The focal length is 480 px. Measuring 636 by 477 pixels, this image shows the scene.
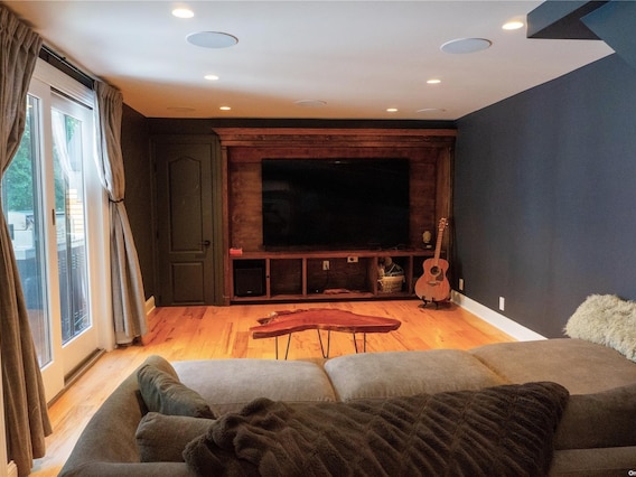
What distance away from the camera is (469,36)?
9.09 ft

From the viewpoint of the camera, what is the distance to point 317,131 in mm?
5657

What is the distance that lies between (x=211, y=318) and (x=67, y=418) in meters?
2.36

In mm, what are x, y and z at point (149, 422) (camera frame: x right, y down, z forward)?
(-418, 456, 1182)

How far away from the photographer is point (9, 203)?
106 inches

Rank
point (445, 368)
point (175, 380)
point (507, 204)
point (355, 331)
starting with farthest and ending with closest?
point (507, 204) > point (355, 331) > point (445, 368) > point (175, 380)

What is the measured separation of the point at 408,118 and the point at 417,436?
202 inches

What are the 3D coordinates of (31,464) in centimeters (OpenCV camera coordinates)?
(-139, 110, 232)

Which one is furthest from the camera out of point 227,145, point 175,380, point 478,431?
point 227,145

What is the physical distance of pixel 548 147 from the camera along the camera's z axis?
397cm

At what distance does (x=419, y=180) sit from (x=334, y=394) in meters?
4.61

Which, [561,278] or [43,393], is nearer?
[43,393]

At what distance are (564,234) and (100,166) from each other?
3713 mm

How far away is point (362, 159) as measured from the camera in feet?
19.6

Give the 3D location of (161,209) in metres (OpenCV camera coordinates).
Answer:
(-1.85, -0.34, 5.65)

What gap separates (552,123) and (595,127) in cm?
52

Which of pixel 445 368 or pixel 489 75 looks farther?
pixel 489 75

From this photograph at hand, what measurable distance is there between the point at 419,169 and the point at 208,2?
441cm

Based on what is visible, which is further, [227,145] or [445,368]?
[227,145]

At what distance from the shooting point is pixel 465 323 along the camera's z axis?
4995mm

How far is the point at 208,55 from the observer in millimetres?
3090

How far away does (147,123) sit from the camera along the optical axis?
5.55 metres

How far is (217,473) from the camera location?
3.31ft
